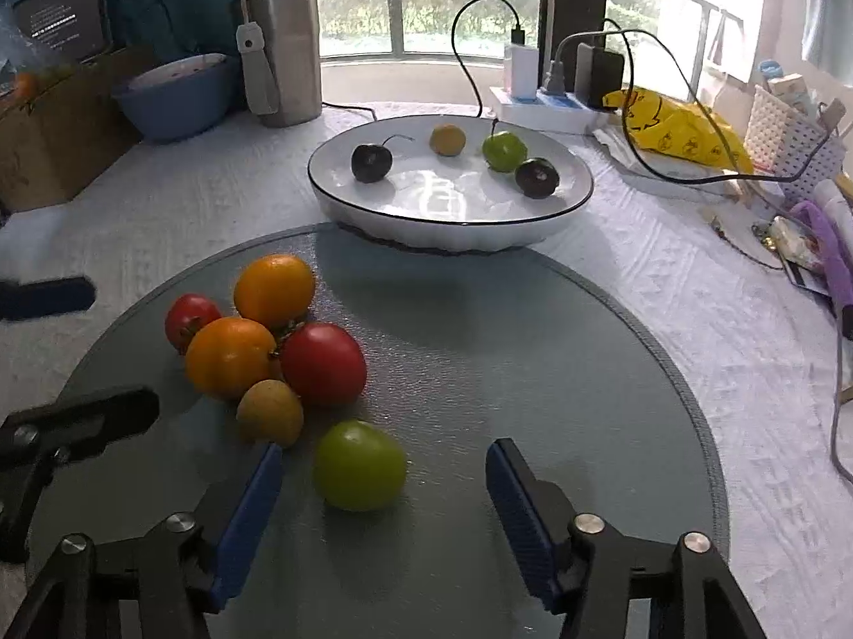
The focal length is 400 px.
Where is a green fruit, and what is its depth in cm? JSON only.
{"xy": [361, 465], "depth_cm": 11.1}
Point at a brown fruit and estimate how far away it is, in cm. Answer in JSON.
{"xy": [269, 412], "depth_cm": 12.7}
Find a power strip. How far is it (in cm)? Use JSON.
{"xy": [543, 101], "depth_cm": 31.4}
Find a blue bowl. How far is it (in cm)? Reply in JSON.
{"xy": [178, 92], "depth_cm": 30.8}
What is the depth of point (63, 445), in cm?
8.1
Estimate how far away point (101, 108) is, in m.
0.314
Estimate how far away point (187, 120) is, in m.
0.349
